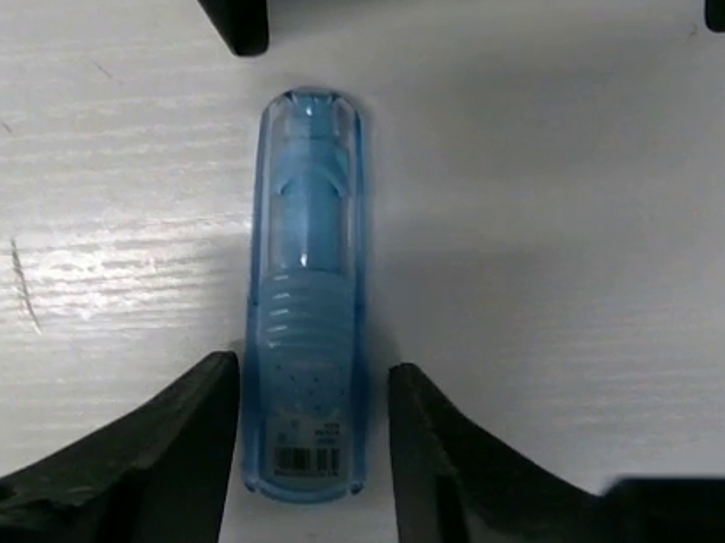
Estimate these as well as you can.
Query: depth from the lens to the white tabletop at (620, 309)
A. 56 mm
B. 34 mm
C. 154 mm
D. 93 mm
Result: C.
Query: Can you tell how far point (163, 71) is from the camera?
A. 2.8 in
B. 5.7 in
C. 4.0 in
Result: B.
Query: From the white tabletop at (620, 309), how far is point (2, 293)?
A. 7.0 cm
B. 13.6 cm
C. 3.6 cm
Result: B.
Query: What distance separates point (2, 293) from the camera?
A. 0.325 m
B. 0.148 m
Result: B.
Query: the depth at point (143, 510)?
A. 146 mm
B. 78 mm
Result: B.
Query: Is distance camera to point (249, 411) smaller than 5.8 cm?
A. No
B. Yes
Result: A.
